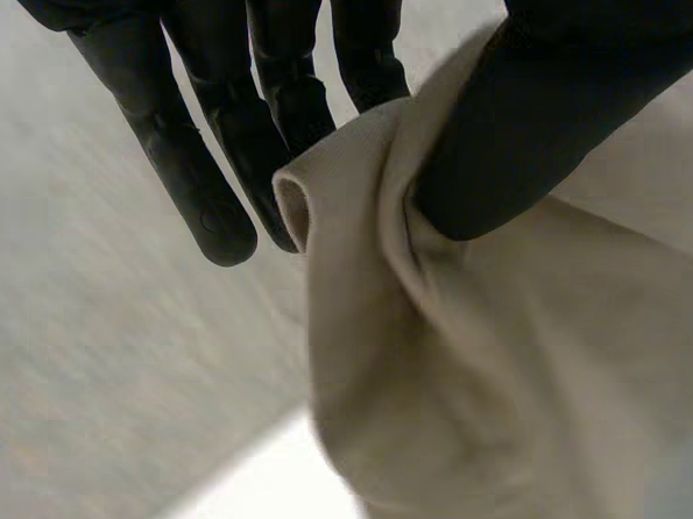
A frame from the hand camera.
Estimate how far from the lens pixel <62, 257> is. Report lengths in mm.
The camera is 536 mm from pixel <62, 257>.

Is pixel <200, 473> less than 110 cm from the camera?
yes

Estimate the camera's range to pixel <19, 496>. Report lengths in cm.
Maybe 49.7 cm.

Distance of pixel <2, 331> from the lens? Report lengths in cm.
The camera is 50.7 cm from pixel <2, 331>.

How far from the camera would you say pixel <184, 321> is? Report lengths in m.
Close to 0.580 m.

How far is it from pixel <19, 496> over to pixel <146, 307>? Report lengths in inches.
About 9.3 in.

